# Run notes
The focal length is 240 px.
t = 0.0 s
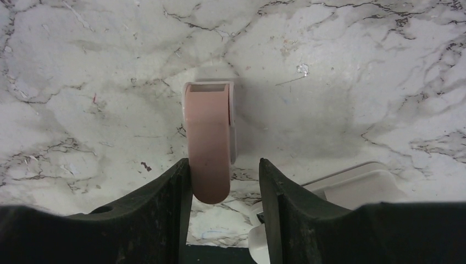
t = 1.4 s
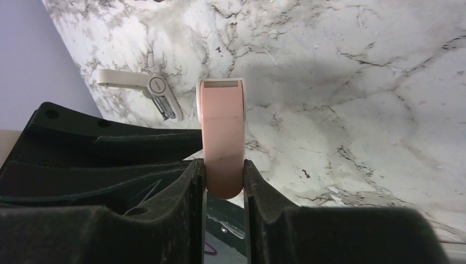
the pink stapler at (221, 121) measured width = 0.9 inches
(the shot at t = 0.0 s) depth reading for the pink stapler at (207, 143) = 5.0 inches
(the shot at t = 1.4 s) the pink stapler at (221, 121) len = 2.7 inches
